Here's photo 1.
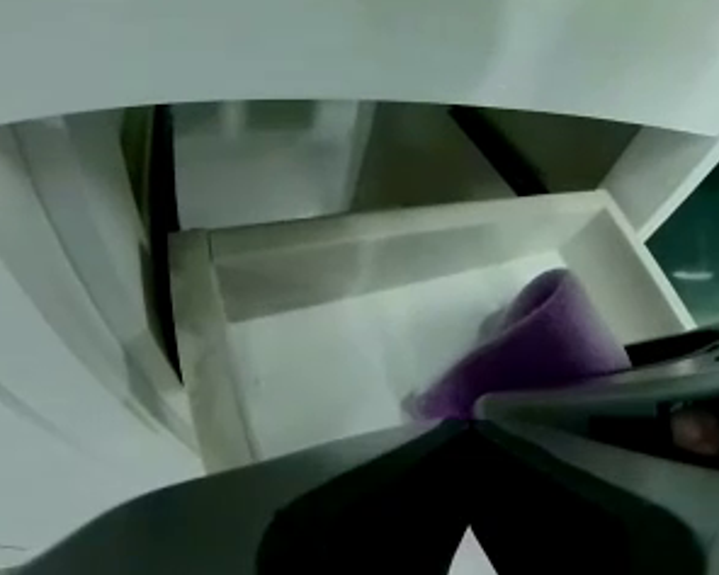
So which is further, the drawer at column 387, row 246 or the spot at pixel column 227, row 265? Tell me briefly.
The drawer at column 387, row 246, it's more distant.

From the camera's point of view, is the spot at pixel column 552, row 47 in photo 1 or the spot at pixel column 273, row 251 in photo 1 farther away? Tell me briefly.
Farther: the spot at pixel column 273, row 251 in photo 1

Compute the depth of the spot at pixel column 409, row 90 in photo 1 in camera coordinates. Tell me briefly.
About 2.6 inches from the camera.

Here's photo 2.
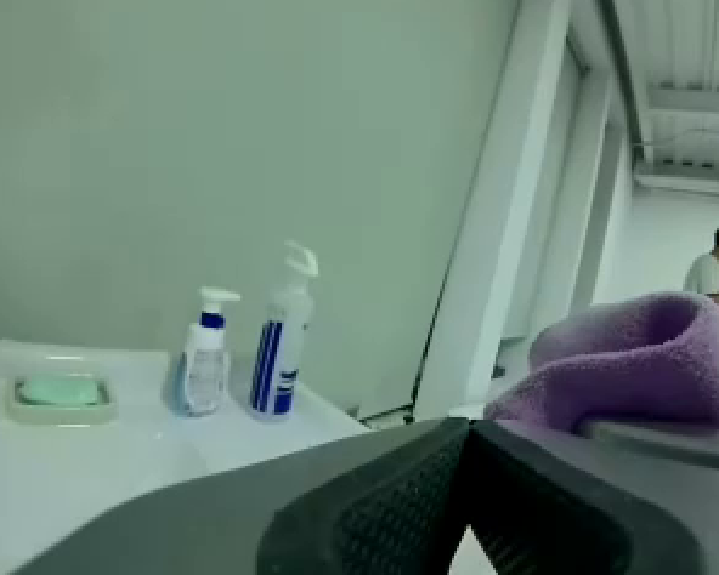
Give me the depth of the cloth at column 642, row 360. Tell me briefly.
3.3 inches from the camera.

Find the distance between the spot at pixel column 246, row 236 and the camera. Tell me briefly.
The camera is 30.6 inches from the spot at pixel column 246, row 236.

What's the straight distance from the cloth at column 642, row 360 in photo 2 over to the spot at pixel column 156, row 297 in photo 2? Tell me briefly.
I'd say 29.6 inches.

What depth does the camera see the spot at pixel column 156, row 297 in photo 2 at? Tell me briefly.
Roughly 26.9 inches from the viewpoint.

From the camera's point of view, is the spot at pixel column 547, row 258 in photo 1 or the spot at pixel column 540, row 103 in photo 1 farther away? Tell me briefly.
The spot at pixel column 547, row 258 in photo 1 lies farther out.

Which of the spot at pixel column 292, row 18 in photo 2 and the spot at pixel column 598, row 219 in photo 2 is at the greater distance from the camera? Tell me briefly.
The spot at pixel column 598, row 219 in photo 2.

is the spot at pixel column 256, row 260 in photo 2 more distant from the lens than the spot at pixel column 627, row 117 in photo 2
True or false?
False.

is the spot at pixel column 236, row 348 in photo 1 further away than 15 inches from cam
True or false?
False.

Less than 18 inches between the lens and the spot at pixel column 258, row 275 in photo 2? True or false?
False.

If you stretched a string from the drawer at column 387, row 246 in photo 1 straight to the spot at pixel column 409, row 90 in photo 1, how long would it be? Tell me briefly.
3.9 inches or so.

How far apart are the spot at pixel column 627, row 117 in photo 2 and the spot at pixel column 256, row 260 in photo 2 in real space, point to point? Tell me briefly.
Around 129.7 inches.

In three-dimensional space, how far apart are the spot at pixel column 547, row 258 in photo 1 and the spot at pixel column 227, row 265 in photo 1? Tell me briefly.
Close to 8.3 inches.

